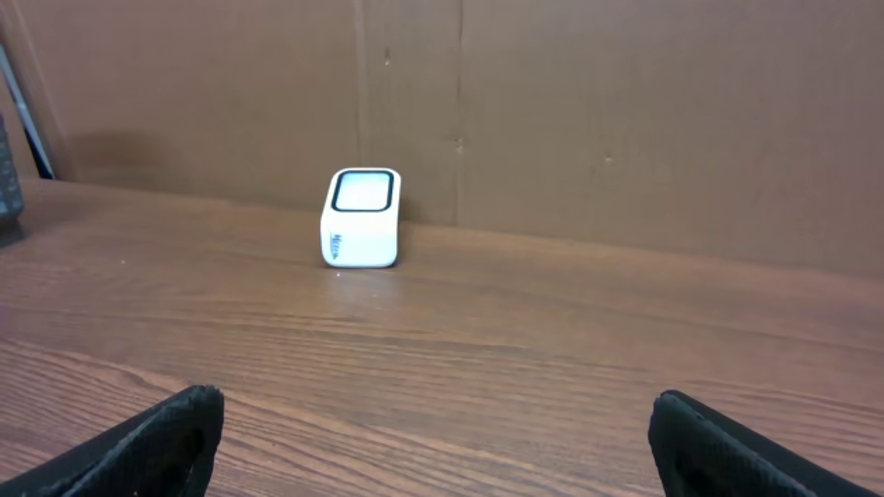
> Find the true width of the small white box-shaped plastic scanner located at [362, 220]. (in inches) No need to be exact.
4 in.
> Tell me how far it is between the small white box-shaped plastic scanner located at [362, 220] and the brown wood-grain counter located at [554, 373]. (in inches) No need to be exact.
11 in.
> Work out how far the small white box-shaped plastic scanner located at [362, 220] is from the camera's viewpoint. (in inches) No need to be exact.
20 in.
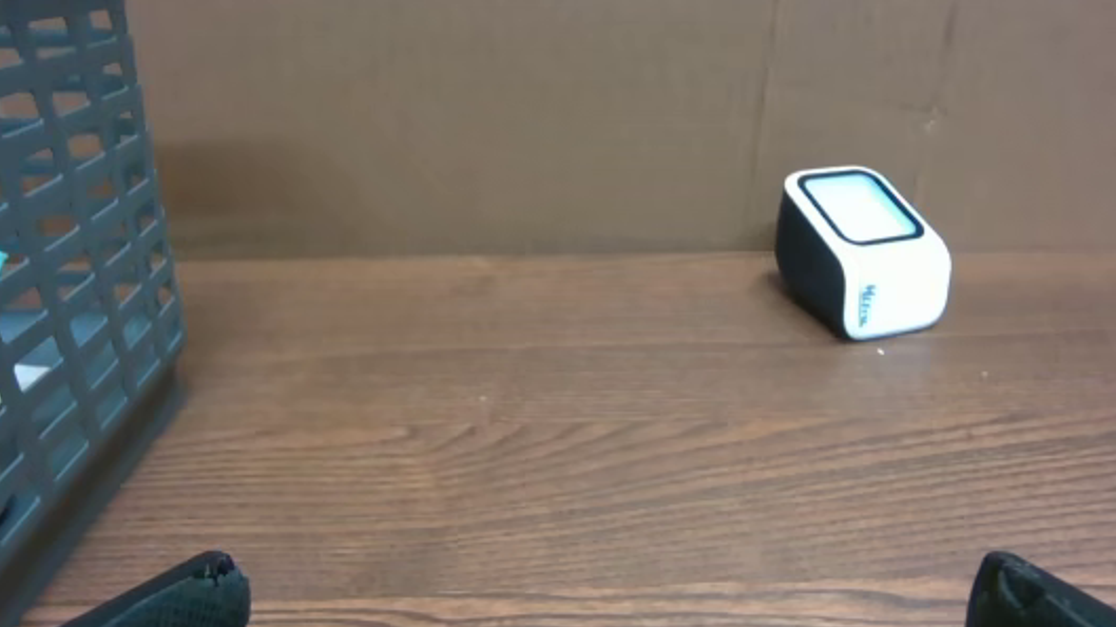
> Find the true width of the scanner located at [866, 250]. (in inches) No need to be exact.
5 in.
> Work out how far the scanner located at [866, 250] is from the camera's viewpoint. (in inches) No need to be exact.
19 in.
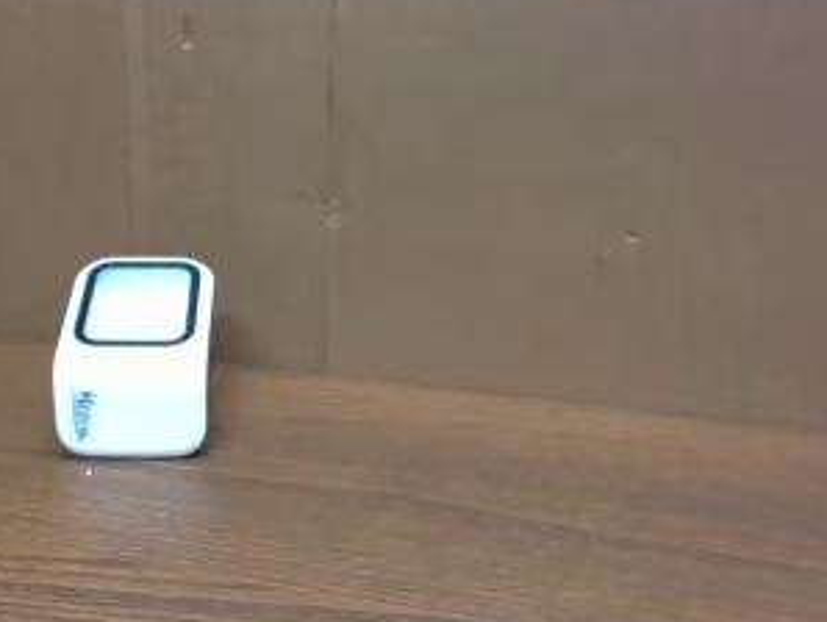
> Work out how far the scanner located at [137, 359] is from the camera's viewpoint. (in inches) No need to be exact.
20 in.
